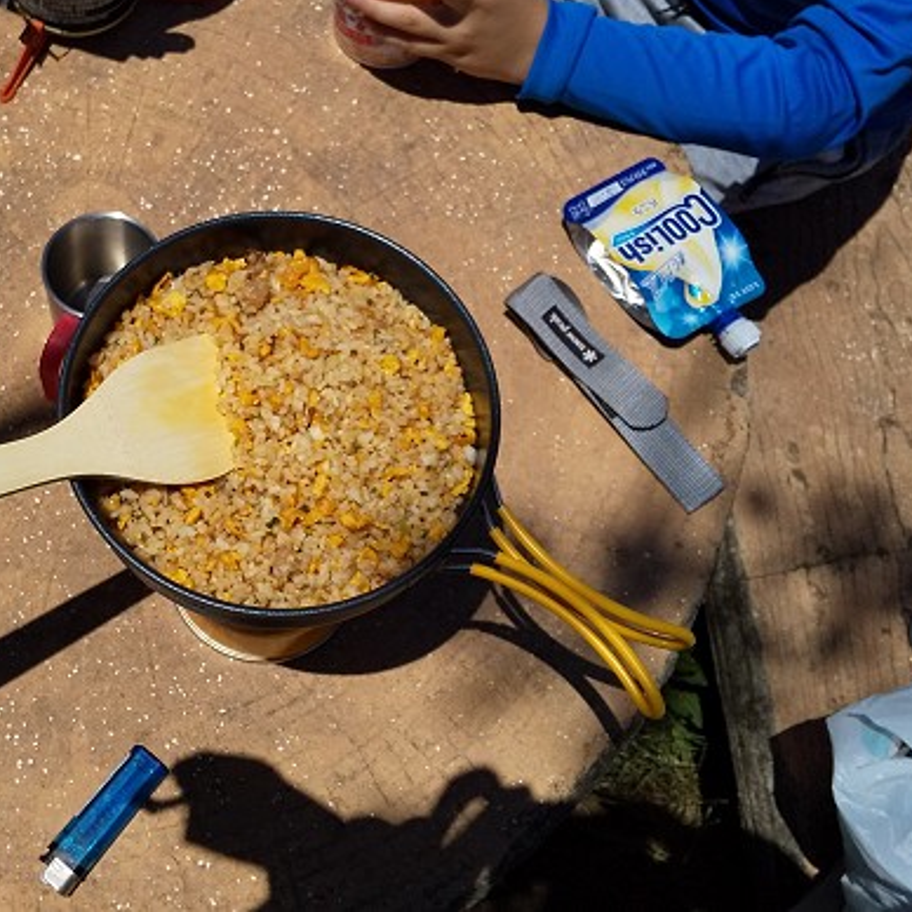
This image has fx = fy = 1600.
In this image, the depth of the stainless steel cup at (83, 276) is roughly 82.3 centimetres.
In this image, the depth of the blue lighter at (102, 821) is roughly 73.2 centimetres.
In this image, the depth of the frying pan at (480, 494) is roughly 66.4 centimetres.
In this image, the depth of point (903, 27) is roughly 85.9 centimetres.
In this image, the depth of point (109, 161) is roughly 86.2 centimetres.
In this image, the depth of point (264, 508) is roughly 69.4 centimetres.
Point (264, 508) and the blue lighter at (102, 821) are 16.8 centimetres apart.
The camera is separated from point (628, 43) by 88.9 centimetres.
